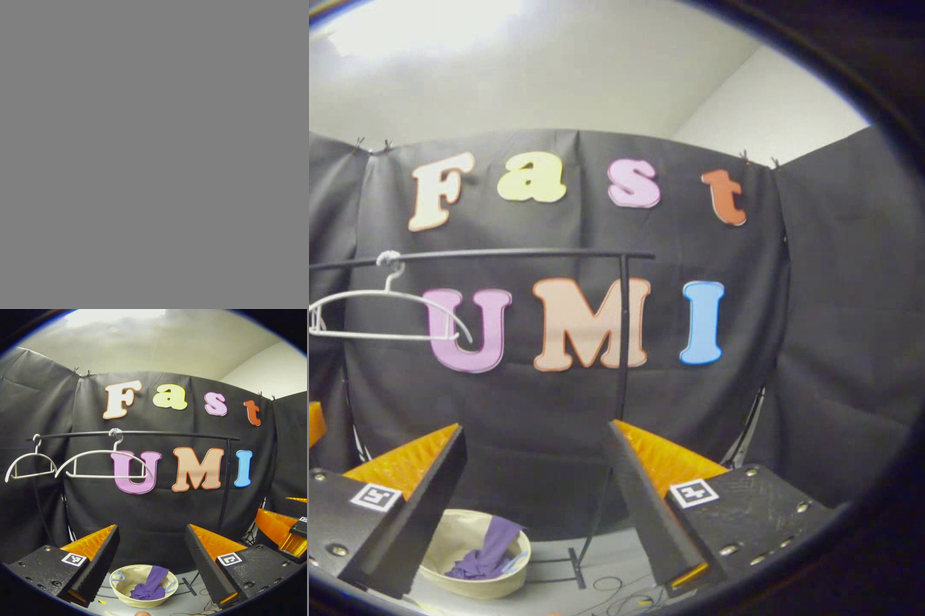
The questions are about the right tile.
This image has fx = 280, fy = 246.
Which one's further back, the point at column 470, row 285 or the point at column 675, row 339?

point at column 675, row 339

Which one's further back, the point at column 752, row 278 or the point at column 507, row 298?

point at column 752, row 278

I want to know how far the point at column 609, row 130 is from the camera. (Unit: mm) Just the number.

922

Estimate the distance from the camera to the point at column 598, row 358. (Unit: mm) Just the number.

827

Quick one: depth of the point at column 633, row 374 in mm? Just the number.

843

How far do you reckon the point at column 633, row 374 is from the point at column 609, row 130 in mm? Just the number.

1067

